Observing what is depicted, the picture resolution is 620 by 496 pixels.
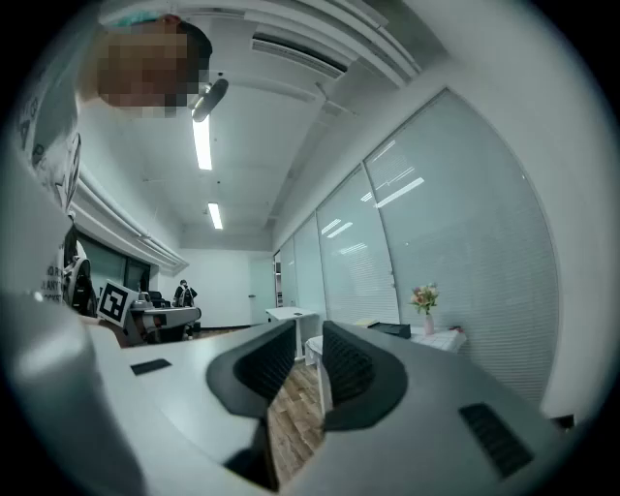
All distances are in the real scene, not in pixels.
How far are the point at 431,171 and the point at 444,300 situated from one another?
33.71 inches

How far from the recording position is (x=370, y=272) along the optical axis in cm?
129.2

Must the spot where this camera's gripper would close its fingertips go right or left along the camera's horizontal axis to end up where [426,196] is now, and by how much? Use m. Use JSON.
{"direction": "right", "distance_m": 0.798}

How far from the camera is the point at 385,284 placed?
3.742 feet

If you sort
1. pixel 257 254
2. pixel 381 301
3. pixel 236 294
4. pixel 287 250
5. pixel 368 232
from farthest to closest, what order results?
pixel 257 254 > pixel 236 294 > pixel 287 250 > pixel 368 232 > pixel 381 301

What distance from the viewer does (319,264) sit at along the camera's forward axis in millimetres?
2164

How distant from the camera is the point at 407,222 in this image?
971 mm

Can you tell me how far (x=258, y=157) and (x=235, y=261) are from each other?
3.520 m

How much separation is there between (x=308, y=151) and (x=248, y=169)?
1.223 m

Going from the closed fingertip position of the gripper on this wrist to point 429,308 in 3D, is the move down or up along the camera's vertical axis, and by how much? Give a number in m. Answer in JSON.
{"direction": "down", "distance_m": 0.272}

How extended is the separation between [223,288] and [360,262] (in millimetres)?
4575

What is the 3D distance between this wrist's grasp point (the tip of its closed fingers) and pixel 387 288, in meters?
1.223

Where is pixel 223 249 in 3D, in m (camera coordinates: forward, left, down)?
(4.584, 3.033, 0.013)

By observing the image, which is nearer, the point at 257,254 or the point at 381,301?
the point at 381,301

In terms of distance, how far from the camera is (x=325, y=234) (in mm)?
2015

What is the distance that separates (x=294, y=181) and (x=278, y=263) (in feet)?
9.299

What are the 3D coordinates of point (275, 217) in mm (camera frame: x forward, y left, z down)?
(4428, 1121, -986)

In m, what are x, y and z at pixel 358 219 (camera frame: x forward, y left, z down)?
(1.441, -0.485, -0.304)

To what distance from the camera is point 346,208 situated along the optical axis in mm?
1631

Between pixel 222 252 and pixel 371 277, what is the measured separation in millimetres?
4869

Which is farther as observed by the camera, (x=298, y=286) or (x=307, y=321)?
(x=298, y=286)

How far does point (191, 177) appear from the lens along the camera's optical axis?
239.1 centimetres

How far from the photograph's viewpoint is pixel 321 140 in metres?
2.123

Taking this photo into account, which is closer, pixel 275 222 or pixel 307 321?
pixel 307 321

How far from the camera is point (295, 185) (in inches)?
123.50

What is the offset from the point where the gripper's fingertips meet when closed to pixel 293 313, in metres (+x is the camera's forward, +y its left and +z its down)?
(2.169, 0.297, 1.004)

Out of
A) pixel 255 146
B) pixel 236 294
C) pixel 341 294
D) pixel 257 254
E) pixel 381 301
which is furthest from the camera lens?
pixel 257 254
